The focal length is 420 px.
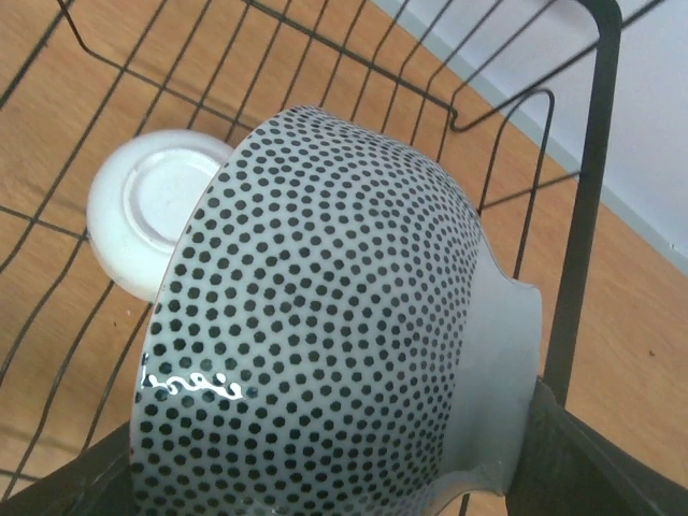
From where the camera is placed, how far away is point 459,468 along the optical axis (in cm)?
7.7

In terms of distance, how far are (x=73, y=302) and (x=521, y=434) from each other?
0.914 feet

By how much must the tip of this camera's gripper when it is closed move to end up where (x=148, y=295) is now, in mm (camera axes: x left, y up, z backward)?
(112, 11, -148)

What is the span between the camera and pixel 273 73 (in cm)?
33.6

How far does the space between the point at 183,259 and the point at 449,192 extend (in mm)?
52

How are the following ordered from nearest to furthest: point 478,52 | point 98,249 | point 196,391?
point 196,391
point 98,249
point 478,52

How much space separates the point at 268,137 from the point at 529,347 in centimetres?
6.4

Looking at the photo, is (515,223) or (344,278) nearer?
(344,278)

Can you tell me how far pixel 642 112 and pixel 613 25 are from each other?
0.137 meters

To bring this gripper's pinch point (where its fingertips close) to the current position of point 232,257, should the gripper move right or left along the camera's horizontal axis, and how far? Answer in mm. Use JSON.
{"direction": "left", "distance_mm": 17}

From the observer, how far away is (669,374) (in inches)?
16.42

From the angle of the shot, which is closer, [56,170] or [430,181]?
[430,181]

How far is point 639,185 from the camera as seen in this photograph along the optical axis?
410 mm

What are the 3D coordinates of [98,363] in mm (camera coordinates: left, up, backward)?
(154, -69, -265)

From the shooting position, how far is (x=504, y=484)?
0.273 feet

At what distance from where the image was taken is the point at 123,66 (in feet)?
0.992

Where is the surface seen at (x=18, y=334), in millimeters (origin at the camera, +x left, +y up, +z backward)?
(197, -49, -256)

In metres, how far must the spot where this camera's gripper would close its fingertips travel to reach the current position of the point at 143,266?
0.174

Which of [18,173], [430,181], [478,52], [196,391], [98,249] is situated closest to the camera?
[196,391]

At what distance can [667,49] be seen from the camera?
11.94 inches

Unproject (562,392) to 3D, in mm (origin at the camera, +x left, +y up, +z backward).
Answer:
(-99, -62, -187)

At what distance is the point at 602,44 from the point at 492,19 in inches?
4.87

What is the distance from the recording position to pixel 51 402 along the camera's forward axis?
0.830 feet

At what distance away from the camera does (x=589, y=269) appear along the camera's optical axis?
16.13 inches

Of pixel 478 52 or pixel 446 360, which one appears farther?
pixel 478 52

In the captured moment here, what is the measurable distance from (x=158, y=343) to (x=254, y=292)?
0.048 ft

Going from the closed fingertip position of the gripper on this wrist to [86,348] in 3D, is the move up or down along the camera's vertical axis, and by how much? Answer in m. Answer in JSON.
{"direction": "down", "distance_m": 0.026}
